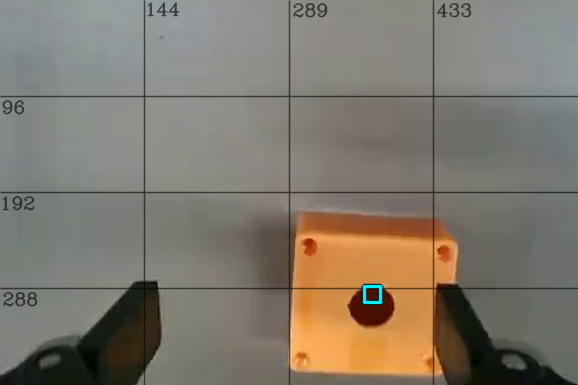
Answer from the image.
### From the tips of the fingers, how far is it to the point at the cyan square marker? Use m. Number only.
0.077

